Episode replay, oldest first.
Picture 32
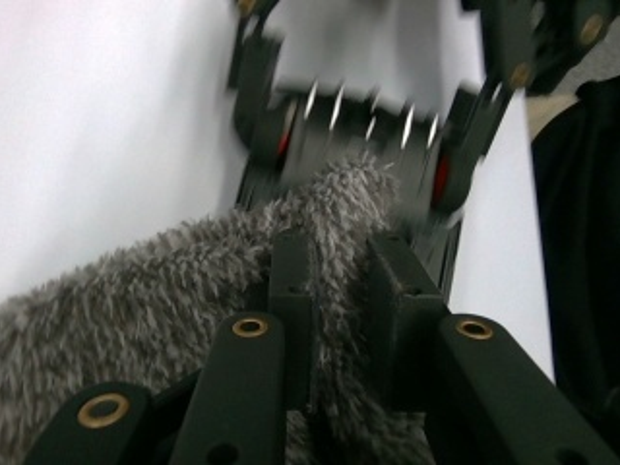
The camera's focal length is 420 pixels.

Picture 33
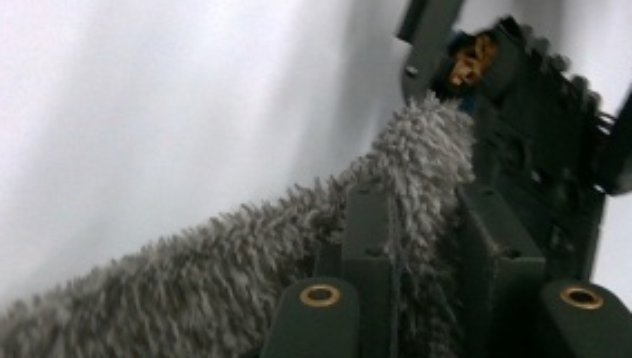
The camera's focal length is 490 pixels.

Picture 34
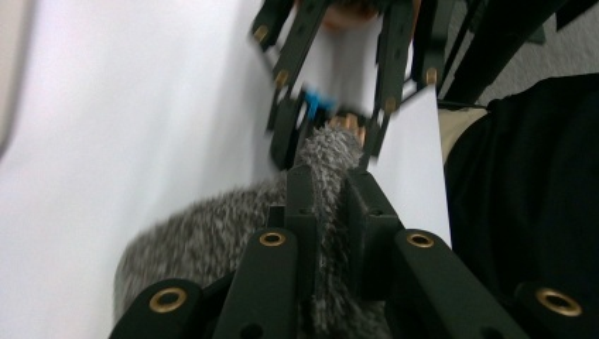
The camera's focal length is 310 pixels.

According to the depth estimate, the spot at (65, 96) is 198 millimeters from the camera.
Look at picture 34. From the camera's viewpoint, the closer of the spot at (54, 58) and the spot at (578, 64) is the spot at (54, 58).
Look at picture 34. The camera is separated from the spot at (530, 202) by 253 millimeters.
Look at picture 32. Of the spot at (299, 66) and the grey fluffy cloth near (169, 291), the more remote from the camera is the spot at (299, 66).
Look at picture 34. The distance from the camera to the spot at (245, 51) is 223 millimeters.
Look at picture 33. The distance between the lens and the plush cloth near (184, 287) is 97 millimeters.
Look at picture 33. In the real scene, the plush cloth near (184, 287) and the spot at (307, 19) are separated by 123 millimeters, point to point.
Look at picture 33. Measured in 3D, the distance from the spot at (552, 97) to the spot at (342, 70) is 77 millimeters.
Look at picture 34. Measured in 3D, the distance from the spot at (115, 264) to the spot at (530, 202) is 307 millimeters.
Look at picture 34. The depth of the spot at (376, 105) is 149 millimeters.
